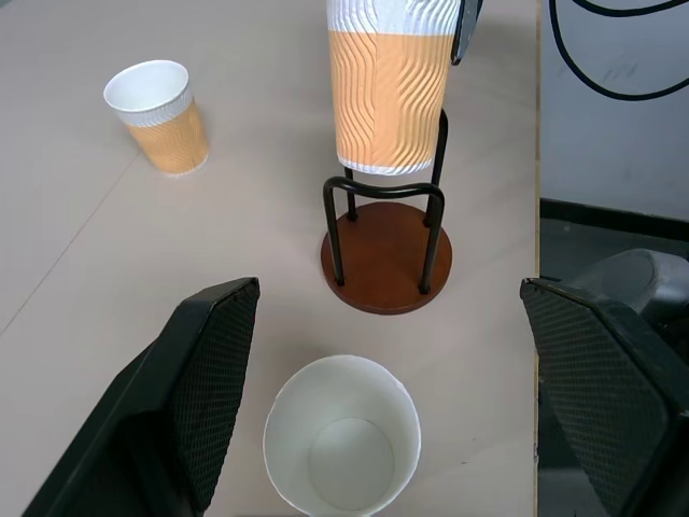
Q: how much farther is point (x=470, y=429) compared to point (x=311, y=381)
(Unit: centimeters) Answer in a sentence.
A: Measured from the camera, point (x=470, y=429) sits behind point (x=311, y=381) by 5.4 centimetres.
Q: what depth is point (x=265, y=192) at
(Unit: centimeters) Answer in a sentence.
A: The distance between the lens and point (x=265, y=192) is 39.5 centimetres.
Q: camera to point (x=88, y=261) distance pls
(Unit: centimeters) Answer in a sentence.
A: In this image, the depth of point (x=88, y=261) is roughly 36.9 centimetres.
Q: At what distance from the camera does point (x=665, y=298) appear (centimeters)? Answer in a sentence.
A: The distance between the lens and point (x=665, y=298) is 40.6 centimetres.
